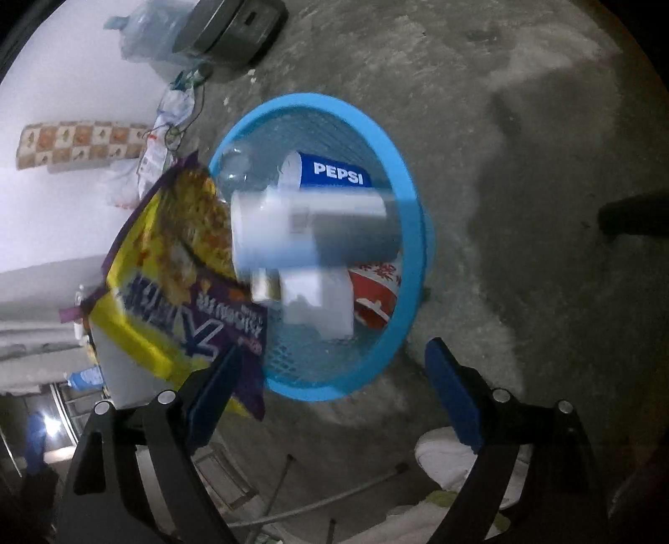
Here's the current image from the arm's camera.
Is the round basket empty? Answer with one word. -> No
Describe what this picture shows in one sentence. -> A gripper's two dark fingers point toward a blue basket on a concrete floor holding cups and other discarded items, with a blurred pale cylindrical object above it and a yellow and purple food packet at its side.
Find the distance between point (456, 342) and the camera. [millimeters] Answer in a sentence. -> The distance between the lens and point (456, 342) is 310 mm.
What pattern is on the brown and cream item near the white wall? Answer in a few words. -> A checkered pattern
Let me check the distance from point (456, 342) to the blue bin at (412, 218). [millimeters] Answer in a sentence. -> The vector from point (456, 342) to the blue bin at (412, 218) has a length of 263 mm.
